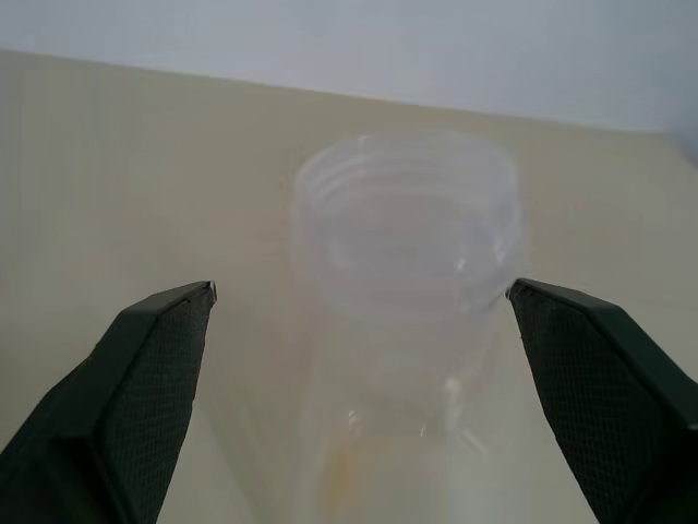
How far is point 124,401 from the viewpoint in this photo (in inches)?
2.35

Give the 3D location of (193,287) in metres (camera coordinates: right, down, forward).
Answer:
(-0.032, 0.006, 0.093)

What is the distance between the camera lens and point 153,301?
8.0 cm

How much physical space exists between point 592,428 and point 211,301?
81 millimetres

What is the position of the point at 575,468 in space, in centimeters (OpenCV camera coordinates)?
(3.9, 3.5, 7.2)

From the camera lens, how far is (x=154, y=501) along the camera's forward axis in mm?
67

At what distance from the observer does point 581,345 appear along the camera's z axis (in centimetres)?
7.3

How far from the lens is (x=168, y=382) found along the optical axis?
7.5 centimetres

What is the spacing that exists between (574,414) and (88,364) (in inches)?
3.11

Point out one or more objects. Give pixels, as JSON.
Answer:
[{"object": "clearer flask", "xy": [406, 283]}]

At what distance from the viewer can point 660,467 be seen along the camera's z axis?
0.057 meters

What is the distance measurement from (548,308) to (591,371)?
1.7 centimetres

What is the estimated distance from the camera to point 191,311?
89 millimetres

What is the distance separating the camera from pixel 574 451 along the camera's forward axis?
7.3 centimetres

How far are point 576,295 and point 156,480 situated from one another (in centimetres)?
8.0
